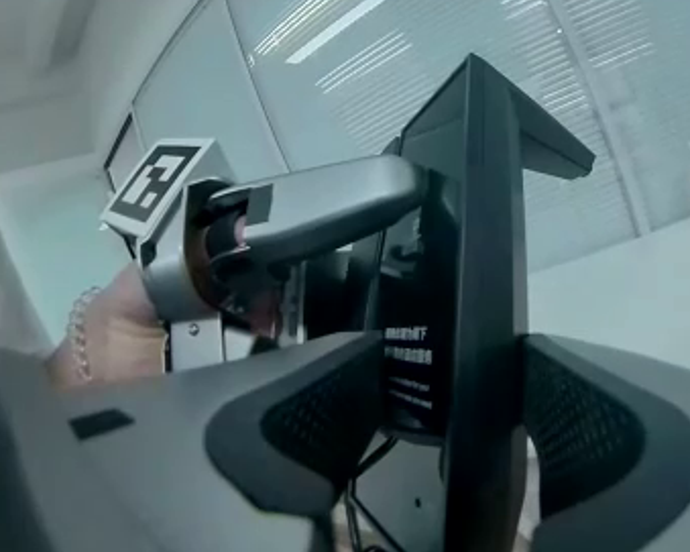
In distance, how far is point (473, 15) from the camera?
0.62 m

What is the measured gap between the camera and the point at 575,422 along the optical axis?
0.07 m

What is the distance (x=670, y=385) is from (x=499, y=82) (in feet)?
0.43

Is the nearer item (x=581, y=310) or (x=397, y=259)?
(x=397, y=259)

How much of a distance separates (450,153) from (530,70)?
0.85 m

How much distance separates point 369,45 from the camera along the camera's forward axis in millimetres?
837

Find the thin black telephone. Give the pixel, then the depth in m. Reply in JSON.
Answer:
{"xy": [483, 267], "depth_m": 0.100}

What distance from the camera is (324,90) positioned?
1001mm

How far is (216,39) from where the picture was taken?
1190 mm

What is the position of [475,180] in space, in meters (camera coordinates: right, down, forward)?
(0.046, -0.034, 0.100)

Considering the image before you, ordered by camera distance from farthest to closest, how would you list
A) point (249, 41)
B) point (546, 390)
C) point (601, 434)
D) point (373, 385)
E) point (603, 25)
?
point (249, 41) > point (603, 25) > point (373, 385) > point (546, 390) > point (601, 434)

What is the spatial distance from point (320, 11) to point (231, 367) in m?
1.22

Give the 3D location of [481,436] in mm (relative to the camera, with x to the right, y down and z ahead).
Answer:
(43, 59, 100)

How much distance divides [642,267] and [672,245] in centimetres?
12.0

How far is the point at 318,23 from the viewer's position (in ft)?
2.94

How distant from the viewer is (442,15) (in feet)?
2.19

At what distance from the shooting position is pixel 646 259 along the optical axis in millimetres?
542

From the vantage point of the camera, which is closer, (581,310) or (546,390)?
(546,390)
